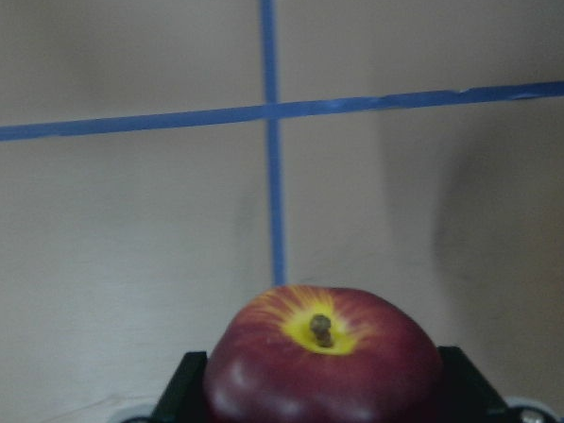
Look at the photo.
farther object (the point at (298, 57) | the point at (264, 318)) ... The point at (298, 57)
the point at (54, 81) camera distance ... 12.0 in
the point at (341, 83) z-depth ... 11.7 in
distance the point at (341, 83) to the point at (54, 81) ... 7.8 in
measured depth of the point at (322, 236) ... 12.2 in
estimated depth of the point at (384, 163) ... 11.9 in
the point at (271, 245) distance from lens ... 12.3 in
